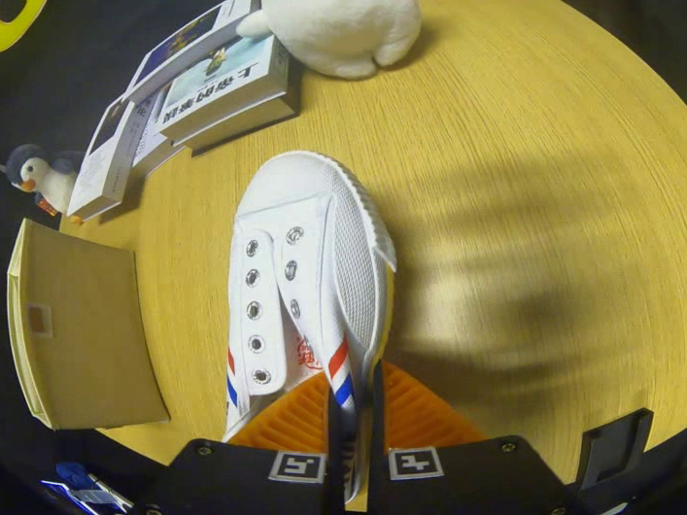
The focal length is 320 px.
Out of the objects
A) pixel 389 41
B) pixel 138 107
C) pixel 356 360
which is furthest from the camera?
pixel 138 107

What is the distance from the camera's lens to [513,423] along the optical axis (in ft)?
0.60

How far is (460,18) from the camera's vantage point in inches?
9.96

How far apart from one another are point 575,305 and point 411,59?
0.31 meters

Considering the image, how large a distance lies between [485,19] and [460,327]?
384mm

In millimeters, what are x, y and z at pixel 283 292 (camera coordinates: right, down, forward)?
(-26, 18, 138)

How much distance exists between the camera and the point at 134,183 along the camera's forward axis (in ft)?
1.42

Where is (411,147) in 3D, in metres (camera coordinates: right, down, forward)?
(0.058, -0.108, 0.254)

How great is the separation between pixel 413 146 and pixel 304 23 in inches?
6.76

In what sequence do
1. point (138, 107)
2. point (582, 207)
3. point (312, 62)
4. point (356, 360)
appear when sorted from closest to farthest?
point (356, 360) → point (582, 207) → point (312, 62) → point (138, 107)

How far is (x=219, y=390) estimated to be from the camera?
0.30 metres

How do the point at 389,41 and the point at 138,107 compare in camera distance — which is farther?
the point at 138,107

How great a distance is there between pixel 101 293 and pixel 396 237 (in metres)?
0.37

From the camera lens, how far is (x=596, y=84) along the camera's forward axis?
0.622ft

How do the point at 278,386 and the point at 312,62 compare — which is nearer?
the point at 278,386

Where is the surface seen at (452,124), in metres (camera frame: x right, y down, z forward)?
(0.094, -0.131, 0.243)

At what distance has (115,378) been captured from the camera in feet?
0.94

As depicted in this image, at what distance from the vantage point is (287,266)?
14.0 cm

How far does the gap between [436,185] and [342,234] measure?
0.14m

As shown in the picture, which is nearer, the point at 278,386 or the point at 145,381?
the point at 278,386

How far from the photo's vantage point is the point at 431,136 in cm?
24.9

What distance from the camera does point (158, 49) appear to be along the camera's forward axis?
365 millimetres

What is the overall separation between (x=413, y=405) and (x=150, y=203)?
454mm
